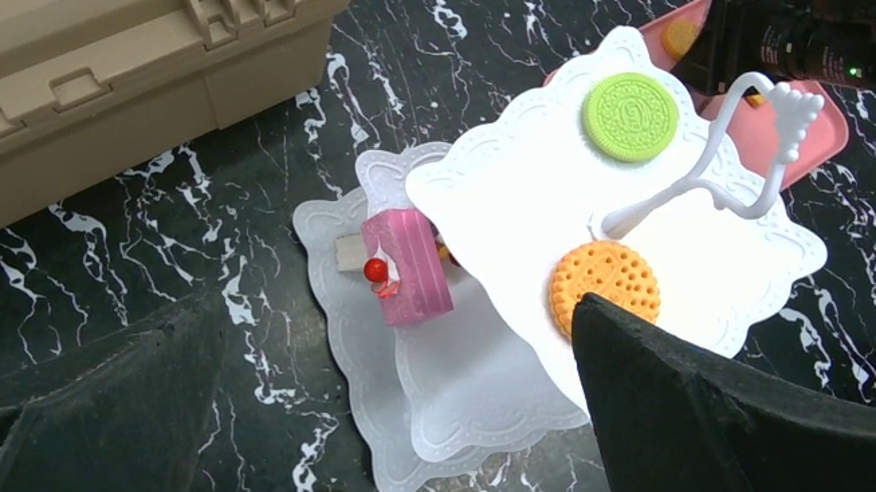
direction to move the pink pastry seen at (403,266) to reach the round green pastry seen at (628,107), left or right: right
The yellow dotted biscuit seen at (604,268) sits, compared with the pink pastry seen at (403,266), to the right in the photo.
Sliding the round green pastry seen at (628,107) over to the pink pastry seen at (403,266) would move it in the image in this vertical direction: down.
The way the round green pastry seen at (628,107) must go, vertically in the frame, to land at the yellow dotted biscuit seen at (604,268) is down.
